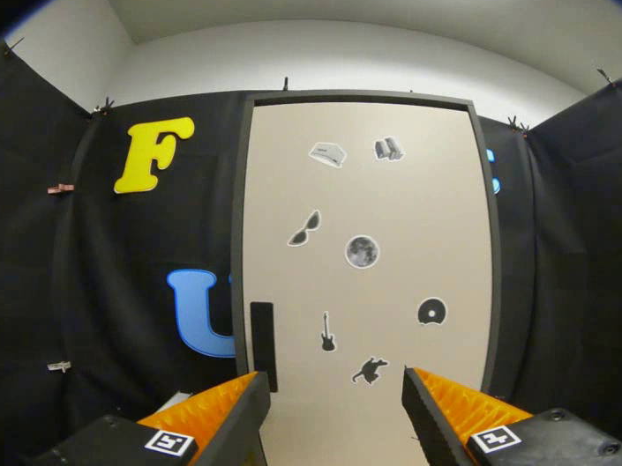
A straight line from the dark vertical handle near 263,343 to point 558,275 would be 1.061m long.
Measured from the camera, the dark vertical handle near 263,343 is 0.354m away.
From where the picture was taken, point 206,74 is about 1.043m away.
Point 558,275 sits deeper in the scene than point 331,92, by 0.352m.
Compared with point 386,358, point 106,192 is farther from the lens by 0.517m.
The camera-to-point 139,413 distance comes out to 0.745m.
